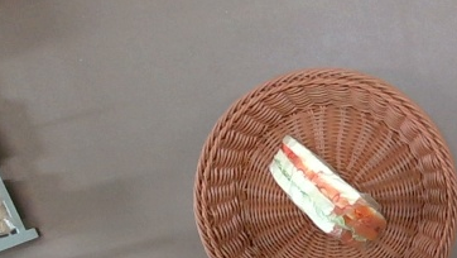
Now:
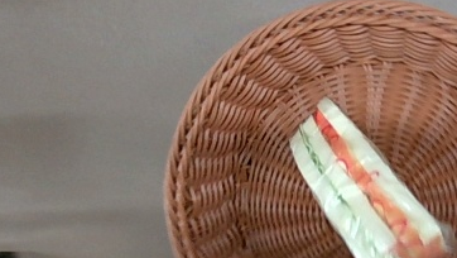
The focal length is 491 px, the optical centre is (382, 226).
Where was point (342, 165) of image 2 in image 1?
[301, 172]
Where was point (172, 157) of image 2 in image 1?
[196, 188]
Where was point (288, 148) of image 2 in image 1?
[269, 172]
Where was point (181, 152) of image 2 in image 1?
[201, 184]
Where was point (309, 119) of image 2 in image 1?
[279, 150]
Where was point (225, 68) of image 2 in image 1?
[220, 128]
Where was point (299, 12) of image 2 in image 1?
[260, 85]
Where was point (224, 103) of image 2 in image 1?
[223, 149]
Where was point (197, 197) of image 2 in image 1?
[215, 213]
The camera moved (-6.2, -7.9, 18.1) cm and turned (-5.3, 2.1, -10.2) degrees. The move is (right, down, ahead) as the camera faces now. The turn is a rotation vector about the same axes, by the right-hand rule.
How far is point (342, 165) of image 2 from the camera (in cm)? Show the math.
Same point in image 1: (301, 172)
Lens distortion: small
Corrected for the turn = (301, 172) rotated by (5.3, -2.1, 10.2) degrees = (296, 110)
Shift in y = 110 − 165 = -55 px
Pixels from centre = 110 − 226 = -116 px
Depth = (focal length × move down − pixels from centre × move ahead) ÷ shift = (491 × (-7.9) − (-116) × 18.1) ÷ (-55) = (-3878.9 − (-2099.6)) ÷ (-55) = -1779.3 ÷ (-55) = 32.4 cm
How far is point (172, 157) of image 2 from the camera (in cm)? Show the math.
Same point in image 1: (196, 188)
Lens distortion: small
Corrected for the turn = (196, 188) rotated by (5.3, -2.1, 10.2) degrees = (186, 106)
Shift in y = 106 − 157 = -51 px
Pixels from centre = 106 − 226 = -120 px
Depth = (focal length × move down − pixels from centre × move ahead) ÷ shift = (491 × (-7.9) − (-120) × 18.1) ÷ (-51) = (-3878.9 − (-2172)) ÷ (-51) = -1706.9 ÷ (-51) = 33.5 cm
